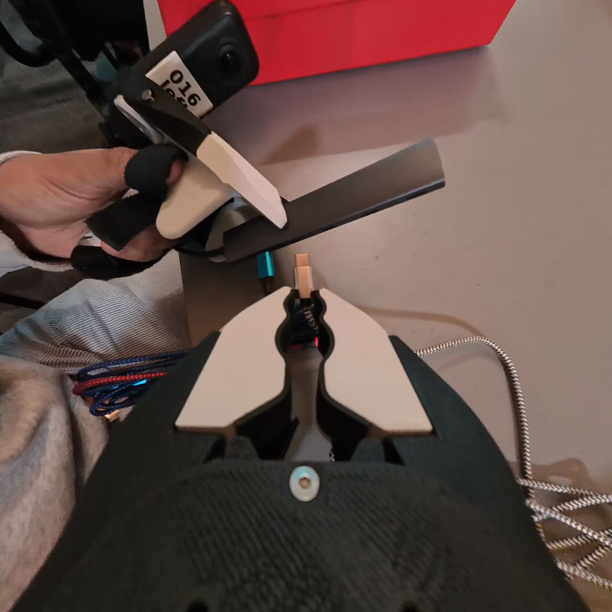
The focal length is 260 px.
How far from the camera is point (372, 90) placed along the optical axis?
241 mm

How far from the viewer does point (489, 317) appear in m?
0.183

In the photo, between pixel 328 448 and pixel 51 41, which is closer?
pixel 328 448

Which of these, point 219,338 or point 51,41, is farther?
point 51,41

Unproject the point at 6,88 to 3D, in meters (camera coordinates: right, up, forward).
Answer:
(-1.544, 1.125, 1.325)

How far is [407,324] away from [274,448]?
0.407 feet

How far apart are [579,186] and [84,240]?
37.0cm

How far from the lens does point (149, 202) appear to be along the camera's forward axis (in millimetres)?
146

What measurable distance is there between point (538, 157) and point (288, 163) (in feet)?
0.683

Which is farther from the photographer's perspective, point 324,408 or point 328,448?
point 328,448

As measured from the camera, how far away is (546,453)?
0.159 metres

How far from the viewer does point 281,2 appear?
0.624 feet

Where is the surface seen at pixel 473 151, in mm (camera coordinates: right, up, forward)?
(142, 131, 218)

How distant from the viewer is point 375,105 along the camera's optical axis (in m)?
0.236

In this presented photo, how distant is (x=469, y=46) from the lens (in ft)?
0.785

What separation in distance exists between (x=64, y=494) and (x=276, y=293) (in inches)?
9.79

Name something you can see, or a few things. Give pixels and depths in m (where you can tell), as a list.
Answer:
- big grey counter (496, 231): 0.198 m
- small blue plug (265, 265): 0.146 m
- silver cable plug (303, 273)
- red box (331, 33): 0.214 m
- dark slab (347, 205): 0.124 m

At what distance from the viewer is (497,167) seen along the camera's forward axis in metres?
0.212
